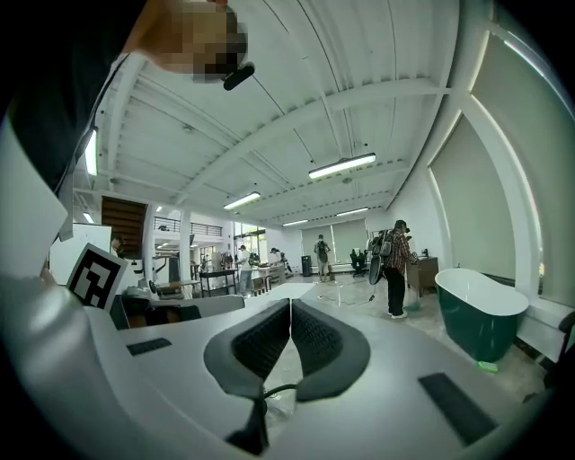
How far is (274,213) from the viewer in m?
5.190

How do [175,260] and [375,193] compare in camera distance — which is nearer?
[175,260]

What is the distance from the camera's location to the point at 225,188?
10.267 feet

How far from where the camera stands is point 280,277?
5128 millimetres

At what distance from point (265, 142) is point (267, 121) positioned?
29.7 centimetres

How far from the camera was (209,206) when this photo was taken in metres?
3.963

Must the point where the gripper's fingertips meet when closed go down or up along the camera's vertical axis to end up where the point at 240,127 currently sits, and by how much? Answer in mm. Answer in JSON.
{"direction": "up", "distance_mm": 1563}

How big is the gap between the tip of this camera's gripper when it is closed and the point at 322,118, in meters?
2.216

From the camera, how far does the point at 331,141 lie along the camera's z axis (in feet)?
6.493

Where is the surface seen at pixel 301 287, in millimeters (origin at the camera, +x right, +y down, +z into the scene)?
(193, 1033, 2468)

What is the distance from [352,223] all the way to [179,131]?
18.025ft

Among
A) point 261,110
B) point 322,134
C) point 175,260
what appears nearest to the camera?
point 261,110

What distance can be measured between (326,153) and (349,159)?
1.555ft

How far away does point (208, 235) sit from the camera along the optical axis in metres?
4.422

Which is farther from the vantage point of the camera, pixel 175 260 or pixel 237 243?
pixel 237 243

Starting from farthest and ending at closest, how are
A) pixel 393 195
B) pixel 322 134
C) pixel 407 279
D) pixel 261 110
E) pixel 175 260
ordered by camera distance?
pixel 393 195
pixel 175 260
pixel 407 279
pixel 322 134
pixel 261 110

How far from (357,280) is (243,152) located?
5129 millimetres

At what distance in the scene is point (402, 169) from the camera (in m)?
2.364

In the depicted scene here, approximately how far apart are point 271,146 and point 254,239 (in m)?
3.559

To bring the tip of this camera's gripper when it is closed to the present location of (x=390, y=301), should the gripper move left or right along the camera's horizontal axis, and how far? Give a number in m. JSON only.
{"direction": "right", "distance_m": 1.577}

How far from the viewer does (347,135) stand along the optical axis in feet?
6.049

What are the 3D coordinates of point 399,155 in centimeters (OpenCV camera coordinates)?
(231.1, -165.8, 222.6)

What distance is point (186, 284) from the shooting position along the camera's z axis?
2.357m

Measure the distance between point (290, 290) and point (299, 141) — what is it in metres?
2.565

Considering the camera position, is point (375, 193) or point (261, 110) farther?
point (375, 193)

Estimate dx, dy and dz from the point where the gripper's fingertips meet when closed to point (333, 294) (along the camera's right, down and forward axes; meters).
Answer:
(1.182, 1.630, 3.388)

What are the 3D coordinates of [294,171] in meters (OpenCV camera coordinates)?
(0.066, -1.338, 2.777)
